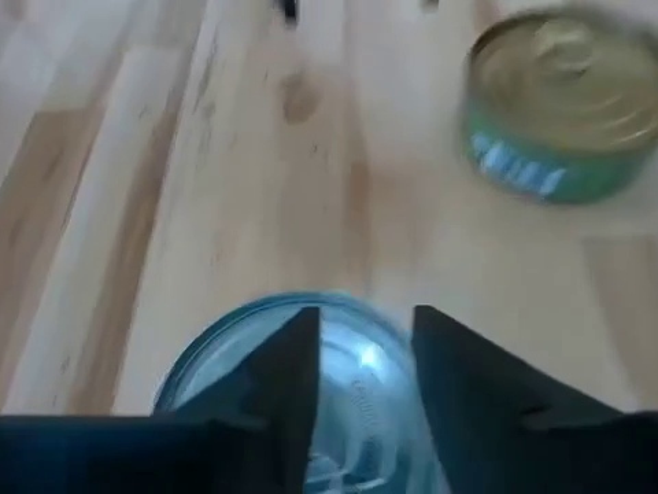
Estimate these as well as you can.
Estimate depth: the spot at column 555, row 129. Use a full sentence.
The spot at column 555, row 129 is at a depth of 0.170m.

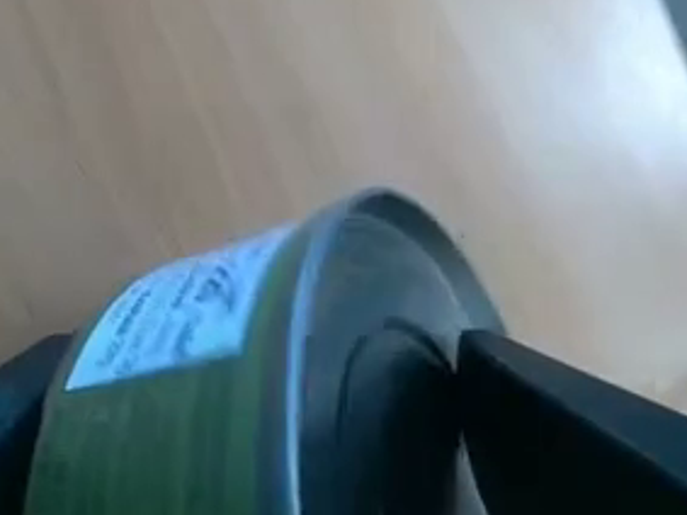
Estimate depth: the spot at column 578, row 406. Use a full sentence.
The spot at column 578, row 406 is at a depth of 0.087m.

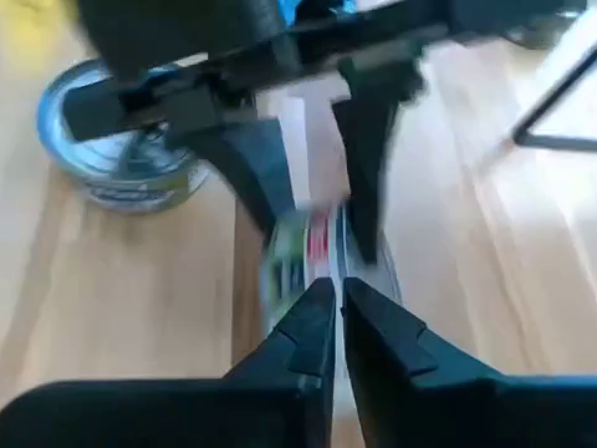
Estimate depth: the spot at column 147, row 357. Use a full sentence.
The spot at column 147, row 357 is at a depth of 0.185m.

